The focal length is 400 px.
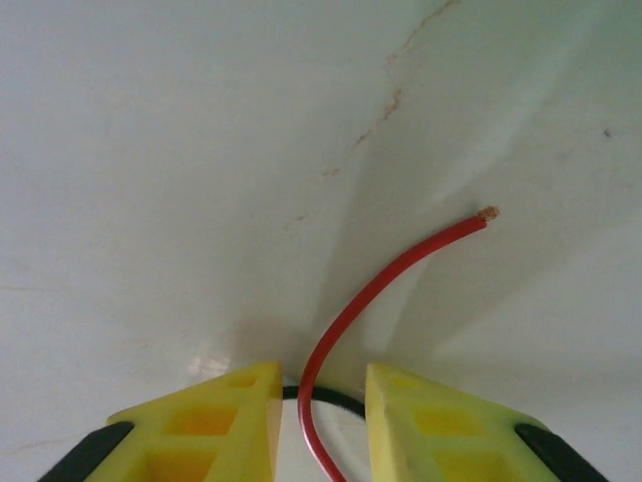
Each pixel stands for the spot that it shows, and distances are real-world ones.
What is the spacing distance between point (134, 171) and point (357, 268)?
56 millimetres

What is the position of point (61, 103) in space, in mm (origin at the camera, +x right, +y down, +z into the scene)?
(-58, -31, 88)

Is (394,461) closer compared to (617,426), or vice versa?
(394,461)

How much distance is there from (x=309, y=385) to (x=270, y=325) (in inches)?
0.69

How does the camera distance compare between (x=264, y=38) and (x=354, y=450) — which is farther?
(x=354, y=450)

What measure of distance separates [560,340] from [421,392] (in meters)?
0.04

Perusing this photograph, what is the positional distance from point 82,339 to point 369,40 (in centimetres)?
10.0

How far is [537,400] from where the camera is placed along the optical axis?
94 millimetres

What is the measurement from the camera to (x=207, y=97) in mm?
85

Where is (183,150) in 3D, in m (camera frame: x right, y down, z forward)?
(-0.030, -0.020, 0.088)

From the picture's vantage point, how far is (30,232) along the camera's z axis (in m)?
0.10

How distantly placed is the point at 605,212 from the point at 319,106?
0.07m

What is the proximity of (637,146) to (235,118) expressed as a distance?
83 millimetres

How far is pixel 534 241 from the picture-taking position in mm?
85

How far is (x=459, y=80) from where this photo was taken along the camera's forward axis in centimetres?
8.0

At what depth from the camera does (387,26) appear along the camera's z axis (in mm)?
79

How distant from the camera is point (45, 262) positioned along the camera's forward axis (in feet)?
0.32

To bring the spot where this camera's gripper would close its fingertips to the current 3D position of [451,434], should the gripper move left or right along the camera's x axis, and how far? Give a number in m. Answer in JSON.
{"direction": "right", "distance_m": 0.023}

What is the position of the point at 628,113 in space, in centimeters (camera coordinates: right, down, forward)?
(6.2, -2.5, 7.8)

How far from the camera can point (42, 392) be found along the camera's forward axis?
0.11 meters

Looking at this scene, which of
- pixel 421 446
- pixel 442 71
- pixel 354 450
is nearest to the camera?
pixel 421 446

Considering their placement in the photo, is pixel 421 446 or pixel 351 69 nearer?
pixel 421 446

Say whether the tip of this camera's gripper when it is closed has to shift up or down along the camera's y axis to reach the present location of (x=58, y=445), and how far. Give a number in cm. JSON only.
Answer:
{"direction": "down", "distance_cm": 2.4}

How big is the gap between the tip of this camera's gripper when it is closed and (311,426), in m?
0.01

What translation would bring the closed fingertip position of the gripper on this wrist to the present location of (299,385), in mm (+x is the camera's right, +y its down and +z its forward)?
(-6, 2, 3)

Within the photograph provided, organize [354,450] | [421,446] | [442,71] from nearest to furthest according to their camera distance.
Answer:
[421,446], [442,71], [354,450]

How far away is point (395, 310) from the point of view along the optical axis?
9.2 cm
